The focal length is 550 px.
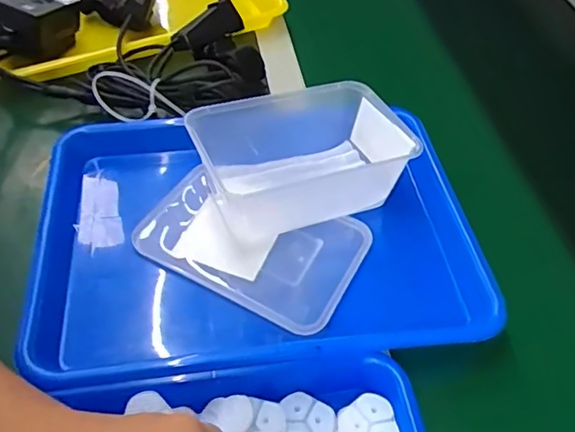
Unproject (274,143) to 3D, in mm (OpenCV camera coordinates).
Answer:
(-11, -65, 494)

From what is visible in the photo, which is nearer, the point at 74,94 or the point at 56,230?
the point at 56,230

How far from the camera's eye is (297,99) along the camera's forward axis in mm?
479

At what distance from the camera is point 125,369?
0.342 meters

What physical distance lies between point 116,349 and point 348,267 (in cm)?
17.9

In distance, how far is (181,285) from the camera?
0.419 meters

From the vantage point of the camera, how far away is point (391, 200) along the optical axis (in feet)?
1.555

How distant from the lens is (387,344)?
1.197 ft

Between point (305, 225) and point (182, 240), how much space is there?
0.100 meters

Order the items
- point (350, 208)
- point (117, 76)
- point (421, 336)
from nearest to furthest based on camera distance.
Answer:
point (421, 336), point (350, 208), point (117, 76)

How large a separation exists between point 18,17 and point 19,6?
0.011 m

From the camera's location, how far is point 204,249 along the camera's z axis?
436 millimetres

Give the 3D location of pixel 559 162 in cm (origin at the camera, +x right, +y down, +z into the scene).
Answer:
(83.2, -16.4, 168.6)

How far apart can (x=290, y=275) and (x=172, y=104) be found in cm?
21.5

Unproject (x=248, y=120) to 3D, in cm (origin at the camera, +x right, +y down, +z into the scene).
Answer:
(-3.3, -8.2, 47.2)

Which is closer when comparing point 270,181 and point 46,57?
point 270,181

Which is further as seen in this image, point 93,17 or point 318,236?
point 93,17

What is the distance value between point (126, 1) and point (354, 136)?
0.988 feet

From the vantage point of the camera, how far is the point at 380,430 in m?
0.338

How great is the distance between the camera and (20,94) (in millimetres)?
534

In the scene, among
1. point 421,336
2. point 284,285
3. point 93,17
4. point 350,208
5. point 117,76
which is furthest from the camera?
point 93,17

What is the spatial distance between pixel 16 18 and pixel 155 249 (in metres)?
0.297

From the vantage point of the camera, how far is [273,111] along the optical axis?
1.567 feet
